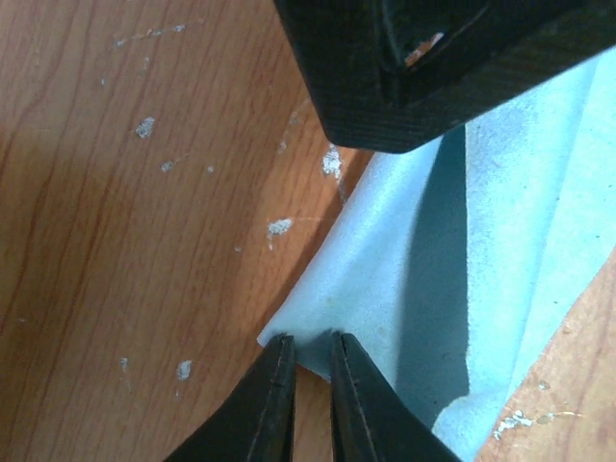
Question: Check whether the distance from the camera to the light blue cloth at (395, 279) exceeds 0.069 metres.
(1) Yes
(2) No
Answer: 1

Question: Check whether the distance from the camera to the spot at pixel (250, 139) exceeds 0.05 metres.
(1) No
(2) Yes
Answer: 2

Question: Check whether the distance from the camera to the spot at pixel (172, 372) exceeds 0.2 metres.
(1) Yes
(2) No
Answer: 2

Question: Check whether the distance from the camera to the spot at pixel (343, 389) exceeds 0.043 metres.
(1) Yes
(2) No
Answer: 1

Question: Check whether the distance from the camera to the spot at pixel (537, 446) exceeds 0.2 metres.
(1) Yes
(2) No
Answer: 2

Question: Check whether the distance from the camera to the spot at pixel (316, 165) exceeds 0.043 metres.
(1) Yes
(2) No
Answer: 1

